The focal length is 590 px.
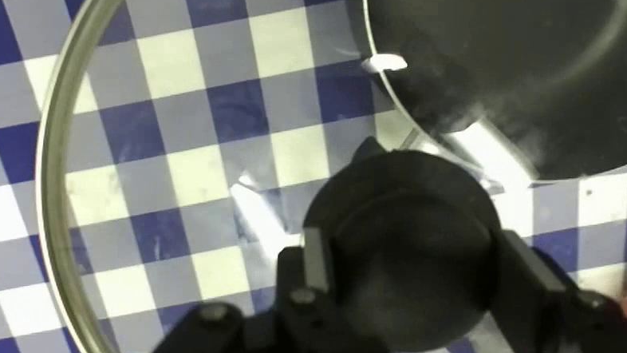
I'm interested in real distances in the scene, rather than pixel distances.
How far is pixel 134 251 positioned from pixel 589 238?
1.219ft

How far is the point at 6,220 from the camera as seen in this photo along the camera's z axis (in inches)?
17.88

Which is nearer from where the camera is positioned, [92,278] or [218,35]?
[218,35]

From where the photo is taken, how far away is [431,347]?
0.532ft

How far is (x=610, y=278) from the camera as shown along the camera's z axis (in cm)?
49.6

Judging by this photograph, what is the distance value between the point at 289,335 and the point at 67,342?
44.8 cm

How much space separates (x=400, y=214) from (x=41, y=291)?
412mm

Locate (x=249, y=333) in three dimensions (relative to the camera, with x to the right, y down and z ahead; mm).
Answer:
(-13, 33, 120)

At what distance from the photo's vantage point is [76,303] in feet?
0.708

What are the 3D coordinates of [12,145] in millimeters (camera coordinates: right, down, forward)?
(-227, -23, 435)

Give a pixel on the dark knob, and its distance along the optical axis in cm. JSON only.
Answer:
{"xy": [413, 263], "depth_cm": 15.8}

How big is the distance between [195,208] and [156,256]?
54 mm

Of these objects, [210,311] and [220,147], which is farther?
[220,147]

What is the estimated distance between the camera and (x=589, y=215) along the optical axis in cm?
47.7

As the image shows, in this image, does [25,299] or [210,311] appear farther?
[25,299]

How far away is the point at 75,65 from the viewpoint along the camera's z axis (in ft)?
0.644

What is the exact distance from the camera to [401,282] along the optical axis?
0.158m

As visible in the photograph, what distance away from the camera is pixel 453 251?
158 mm
